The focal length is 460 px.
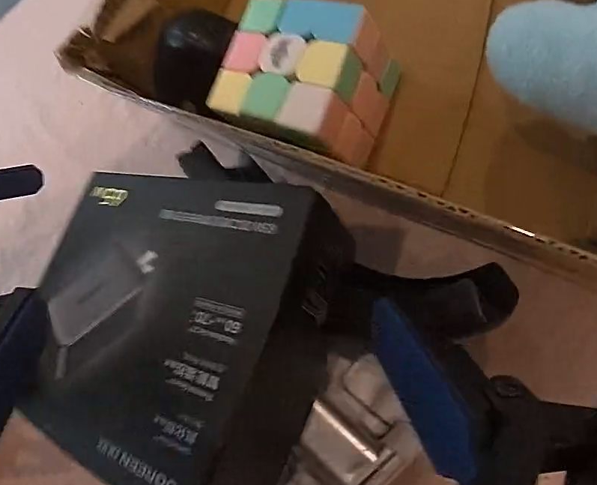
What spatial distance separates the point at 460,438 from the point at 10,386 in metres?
0.09

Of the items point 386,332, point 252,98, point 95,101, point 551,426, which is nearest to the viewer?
point 551,426

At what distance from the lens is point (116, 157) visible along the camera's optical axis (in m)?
0.26

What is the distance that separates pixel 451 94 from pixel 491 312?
0.10 m

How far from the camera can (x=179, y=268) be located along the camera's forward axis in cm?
12.8

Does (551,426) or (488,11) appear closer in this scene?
(551,426)

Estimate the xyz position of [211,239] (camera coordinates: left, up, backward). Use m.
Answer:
(0.024, 0.001, -0.127)

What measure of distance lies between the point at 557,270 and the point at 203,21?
17.5cm

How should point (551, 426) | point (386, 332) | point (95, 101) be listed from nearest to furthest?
point (551, 426)
point (386, 332)
point (95, 101)

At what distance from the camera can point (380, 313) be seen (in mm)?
116

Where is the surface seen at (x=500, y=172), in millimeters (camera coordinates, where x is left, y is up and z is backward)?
(-81, 24, -169)

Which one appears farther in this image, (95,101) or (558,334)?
(95,101)

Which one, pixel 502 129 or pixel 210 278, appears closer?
pixel 210 278

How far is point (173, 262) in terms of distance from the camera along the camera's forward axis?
12.9 cm

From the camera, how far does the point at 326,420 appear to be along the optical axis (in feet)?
0.46

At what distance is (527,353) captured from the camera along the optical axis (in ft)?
0.48

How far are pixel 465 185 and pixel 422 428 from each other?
11.0 cm

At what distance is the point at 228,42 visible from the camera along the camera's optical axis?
18.5 centimetres

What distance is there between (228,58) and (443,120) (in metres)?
0.09

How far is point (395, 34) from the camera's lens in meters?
0.20

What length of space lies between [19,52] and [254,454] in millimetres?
494

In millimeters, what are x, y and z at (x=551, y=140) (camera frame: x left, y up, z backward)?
(-103, 35, -162)

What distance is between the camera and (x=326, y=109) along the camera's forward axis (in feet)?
0.49
